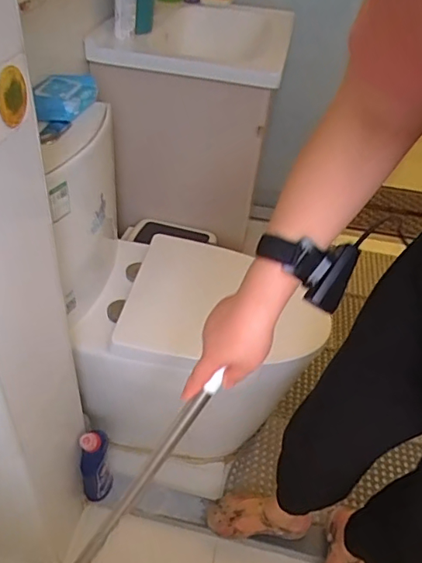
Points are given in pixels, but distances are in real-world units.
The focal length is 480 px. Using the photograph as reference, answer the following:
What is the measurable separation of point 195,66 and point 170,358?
0.68 meters

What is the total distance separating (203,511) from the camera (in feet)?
3.83

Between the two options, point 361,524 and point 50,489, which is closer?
point 361,524

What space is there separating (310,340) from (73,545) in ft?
2.33

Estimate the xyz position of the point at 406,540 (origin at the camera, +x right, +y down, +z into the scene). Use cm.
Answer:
(33.4, 44.6, 83.8)

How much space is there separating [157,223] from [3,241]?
1.832ft

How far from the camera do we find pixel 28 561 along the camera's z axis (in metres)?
1.08

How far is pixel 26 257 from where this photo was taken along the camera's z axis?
106.9cm

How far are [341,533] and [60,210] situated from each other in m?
0.91

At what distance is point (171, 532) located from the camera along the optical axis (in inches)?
44.04

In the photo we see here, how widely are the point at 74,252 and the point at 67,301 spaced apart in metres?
0.16

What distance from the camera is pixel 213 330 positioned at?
1.635 ft

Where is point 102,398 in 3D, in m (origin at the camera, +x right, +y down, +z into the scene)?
(-0.275, 0.293, 1.191)

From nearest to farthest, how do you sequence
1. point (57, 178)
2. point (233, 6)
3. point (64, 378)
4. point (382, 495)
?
1. point (57, 178)
2. point (382, 495)
3. point (64, 378)
4. point (233, 6)

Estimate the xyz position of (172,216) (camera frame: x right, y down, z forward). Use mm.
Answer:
(-124, -205, 1519)

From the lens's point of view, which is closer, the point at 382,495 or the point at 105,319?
the point at 382,495

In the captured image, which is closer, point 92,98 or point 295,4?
point 92,98

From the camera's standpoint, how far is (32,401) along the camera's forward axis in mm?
1027

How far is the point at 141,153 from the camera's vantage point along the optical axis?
1.25 meters

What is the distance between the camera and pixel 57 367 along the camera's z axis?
1.05 metres

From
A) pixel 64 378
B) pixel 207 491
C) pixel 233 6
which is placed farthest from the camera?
pixel 233 6

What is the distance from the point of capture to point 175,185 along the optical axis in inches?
55.80

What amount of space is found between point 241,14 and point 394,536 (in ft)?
4.36
